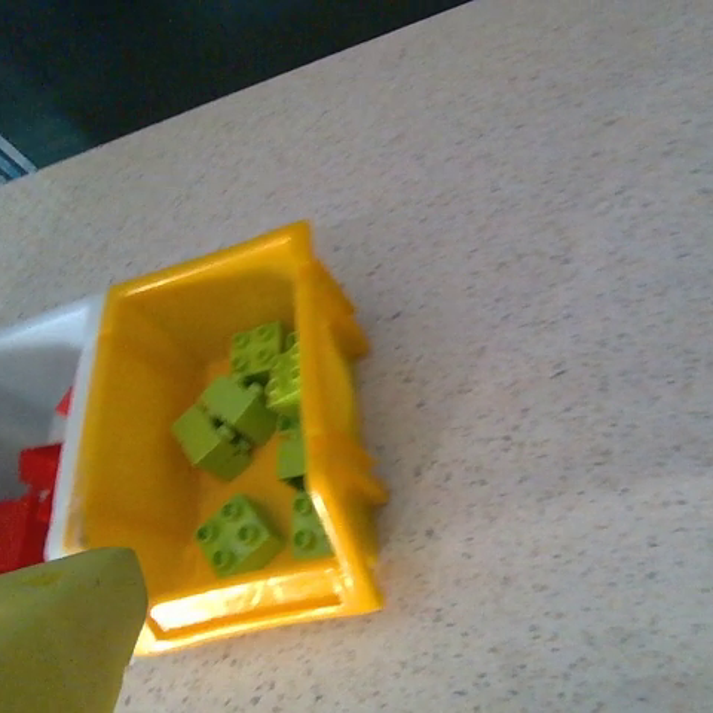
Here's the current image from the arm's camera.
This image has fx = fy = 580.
Q1. Tell me the sideways distance I'd have to cover to line up with the white bin seen at 3,386. In centimetres, please.
A1. 26.0 cm to the left

Q2. Give me the depth of the yellow-orange bin seen at 138,386. In centimetres, please.
A2. approx. 30.0 cm

Q3. How far is the yellow-orange bin seen at 138,386 laterally from where the fingertips are? In centimetres, please.
A3. 14.8 cm to the left

